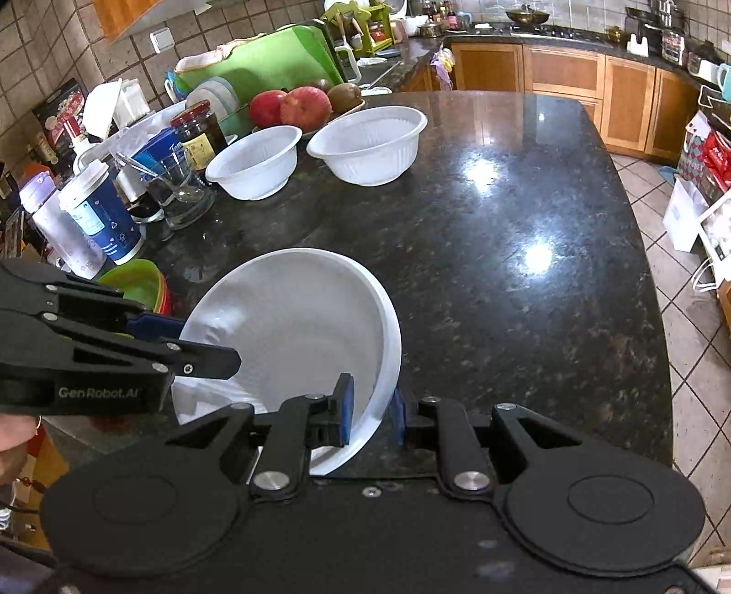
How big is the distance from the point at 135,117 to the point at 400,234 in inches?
22.38

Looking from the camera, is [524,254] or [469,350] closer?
[469,350]

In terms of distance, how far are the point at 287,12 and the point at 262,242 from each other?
1681mm

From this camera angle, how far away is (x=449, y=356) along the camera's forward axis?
0.21 m

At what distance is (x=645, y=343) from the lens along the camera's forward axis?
179mm

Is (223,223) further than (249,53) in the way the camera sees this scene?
No

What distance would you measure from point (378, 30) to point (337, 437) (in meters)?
2.25

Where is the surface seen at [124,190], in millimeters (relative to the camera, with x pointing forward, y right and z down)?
(427, -409, -180)

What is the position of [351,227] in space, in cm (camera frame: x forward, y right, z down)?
(31.8, -2.1, -7.0)

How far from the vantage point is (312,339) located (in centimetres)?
18.8

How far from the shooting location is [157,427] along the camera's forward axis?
21.9 centimetres

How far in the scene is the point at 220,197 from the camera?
43.6 cm

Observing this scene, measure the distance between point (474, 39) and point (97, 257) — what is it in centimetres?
243.3

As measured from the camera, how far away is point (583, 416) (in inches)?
6.46

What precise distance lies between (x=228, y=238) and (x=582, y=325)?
357 mm

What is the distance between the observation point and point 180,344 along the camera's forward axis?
135mm

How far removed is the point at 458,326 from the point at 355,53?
1.90m

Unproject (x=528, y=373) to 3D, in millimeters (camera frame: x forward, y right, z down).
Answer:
(192, 95, 45)

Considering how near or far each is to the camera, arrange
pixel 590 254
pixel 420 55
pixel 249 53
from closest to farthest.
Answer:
1. pixel 590 254
2. pixel 249 53
3. pixel 420 55

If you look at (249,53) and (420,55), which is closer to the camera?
(249,53)

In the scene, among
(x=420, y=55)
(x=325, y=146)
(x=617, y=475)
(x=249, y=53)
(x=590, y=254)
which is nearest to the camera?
(x=617, y=475)

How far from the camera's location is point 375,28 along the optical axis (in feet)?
5.11

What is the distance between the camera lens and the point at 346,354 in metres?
0.17
